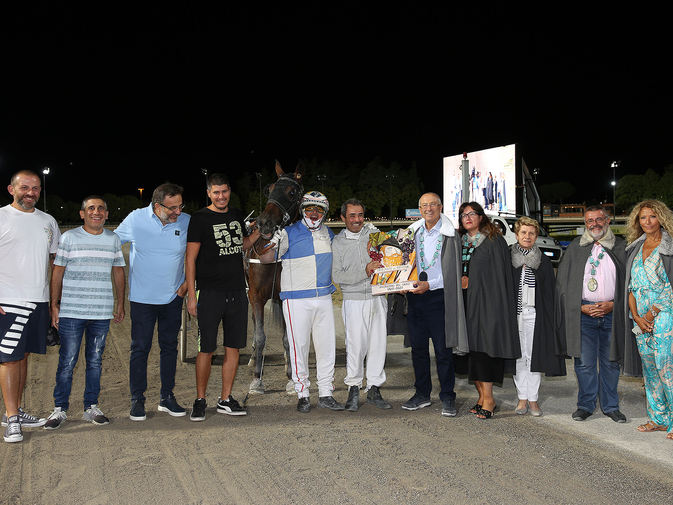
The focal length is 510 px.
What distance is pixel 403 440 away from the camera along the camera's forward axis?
4053 mm

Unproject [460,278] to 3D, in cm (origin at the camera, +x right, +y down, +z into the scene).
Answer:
(115, 24, 476)

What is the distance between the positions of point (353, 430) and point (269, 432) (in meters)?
0.70

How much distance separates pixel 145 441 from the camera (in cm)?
402

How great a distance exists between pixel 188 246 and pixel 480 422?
301cm

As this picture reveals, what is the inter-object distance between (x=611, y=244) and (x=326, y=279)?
260cm

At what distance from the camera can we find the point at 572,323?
15.2 ft

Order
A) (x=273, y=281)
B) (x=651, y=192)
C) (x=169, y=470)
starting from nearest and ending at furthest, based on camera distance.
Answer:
(x=169, y=470) → (x=273, y=281) → (x=651, y=192)

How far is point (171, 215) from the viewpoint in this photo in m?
4.66

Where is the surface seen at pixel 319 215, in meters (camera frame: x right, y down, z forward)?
(-0.16, -0.36, 4.95)

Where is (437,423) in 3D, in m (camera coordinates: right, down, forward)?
(0.88, 1.49, 4.46)

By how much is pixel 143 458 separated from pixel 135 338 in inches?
49.3

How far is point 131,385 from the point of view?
460cm

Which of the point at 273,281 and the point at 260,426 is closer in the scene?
the point at 260,426

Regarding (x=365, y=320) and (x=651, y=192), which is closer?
(x=365, y=320)

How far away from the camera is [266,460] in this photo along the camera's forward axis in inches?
144

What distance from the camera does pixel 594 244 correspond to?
465cm

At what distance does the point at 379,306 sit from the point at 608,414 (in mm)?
2250

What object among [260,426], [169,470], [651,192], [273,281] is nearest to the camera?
[169,470]

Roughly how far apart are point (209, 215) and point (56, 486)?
2340 mm

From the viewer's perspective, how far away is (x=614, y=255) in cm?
458

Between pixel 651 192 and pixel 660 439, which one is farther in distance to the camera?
pixel 651 192

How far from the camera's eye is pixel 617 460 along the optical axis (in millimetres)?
3651
